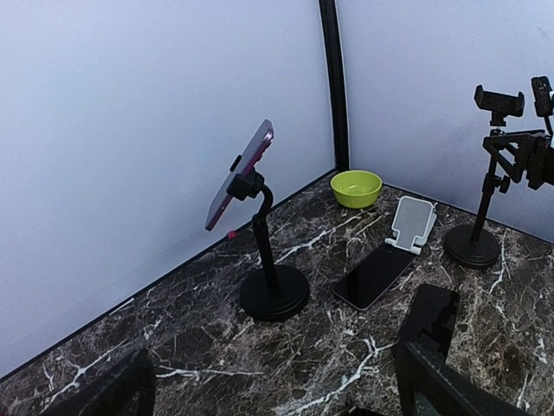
* **camera proximity the surface at <468, 365> vs the white folding stand at <413, 222>:** The surface at <468, 365>.
* **real distance the white folding stand at <413, 222> to the black phone stand at <274, 290>:** 272 mm.
* **Euclidean the surface at <468, 365>–the surface at <346, 129>:** 664 mm.
